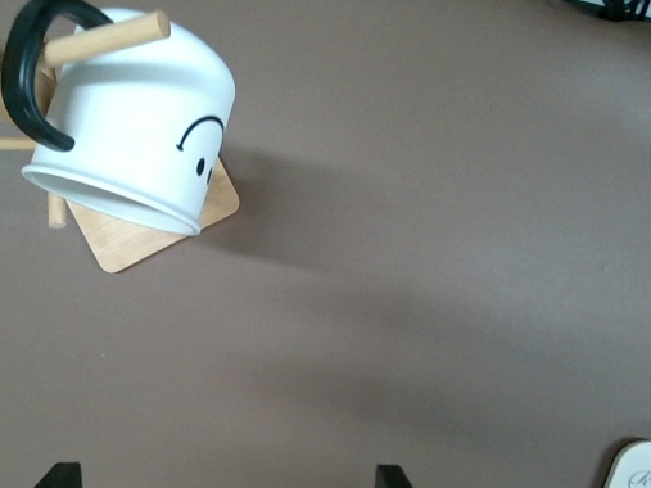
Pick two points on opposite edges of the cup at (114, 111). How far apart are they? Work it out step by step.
Physical span: about 10.4 cm
Edge pixels: (2, 82), (220, 139)
Apparent span = sqrt((220 - 2)^2 + (139 - 82)^2) = 225 px
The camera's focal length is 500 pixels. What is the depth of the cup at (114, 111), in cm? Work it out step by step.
Depth = focal length * physical span / apparent span = 500 * 10.4 / 225 = 23.1 cm
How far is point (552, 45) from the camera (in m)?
0.498
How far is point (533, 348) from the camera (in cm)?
53.4
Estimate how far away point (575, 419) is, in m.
0.543
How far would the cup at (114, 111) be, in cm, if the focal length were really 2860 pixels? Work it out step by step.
Depth = focal length * physical span / apparent span = 2860 * 10.4 / 225 = 132.2 cm
